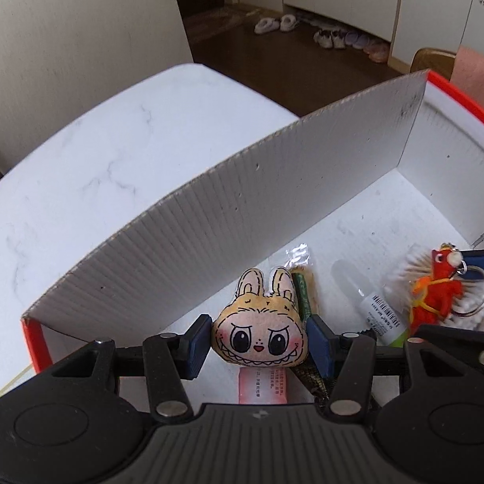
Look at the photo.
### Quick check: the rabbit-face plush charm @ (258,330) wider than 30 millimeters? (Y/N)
Y

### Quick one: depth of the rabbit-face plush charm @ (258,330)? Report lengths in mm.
about 140 millimeters

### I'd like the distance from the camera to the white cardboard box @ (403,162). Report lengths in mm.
about 227 millimeters

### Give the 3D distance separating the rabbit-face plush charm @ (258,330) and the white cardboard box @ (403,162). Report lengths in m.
about 0.19 meters

